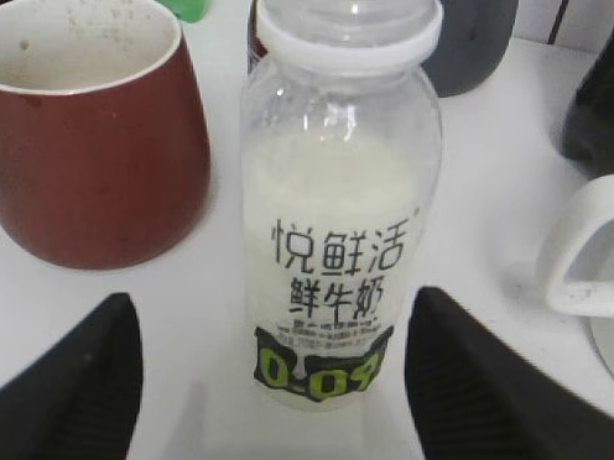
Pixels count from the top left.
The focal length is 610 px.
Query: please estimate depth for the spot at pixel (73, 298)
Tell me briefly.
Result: Looks like 23 cm.
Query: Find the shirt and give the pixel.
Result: I can't see the shirt here.
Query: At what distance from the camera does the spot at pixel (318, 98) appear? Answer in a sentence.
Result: The depth is 13 cm.
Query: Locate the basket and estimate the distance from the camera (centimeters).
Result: This photo doesn't show any basket.
